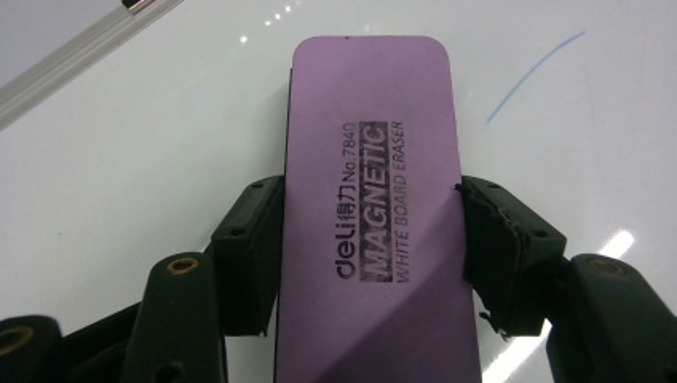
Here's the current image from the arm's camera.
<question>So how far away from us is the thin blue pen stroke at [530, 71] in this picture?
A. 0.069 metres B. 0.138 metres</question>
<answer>B</answer>
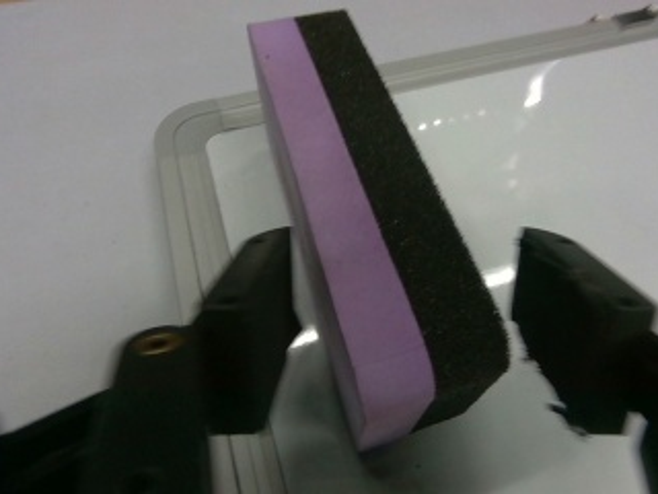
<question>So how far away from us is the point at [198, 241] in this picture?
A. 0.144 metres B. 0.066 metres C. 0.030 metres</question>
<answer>A</answer>
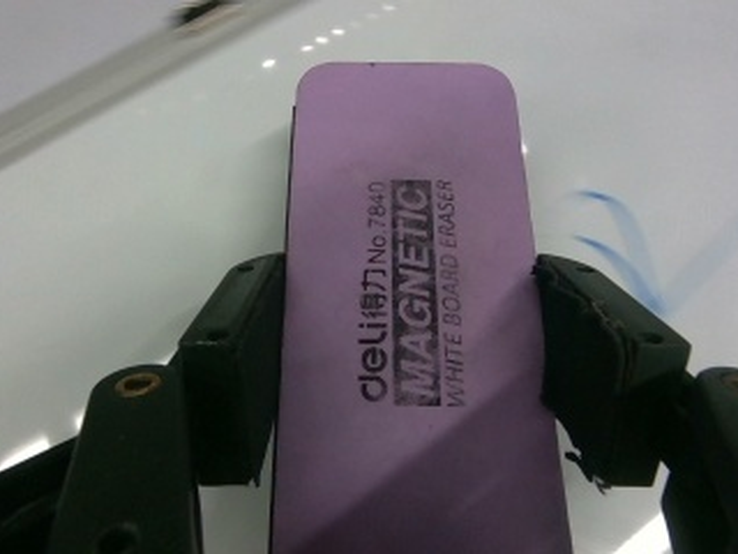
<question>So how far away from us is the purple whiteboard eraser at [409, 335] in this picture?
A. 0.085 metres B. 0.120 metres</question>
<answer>A</answer>
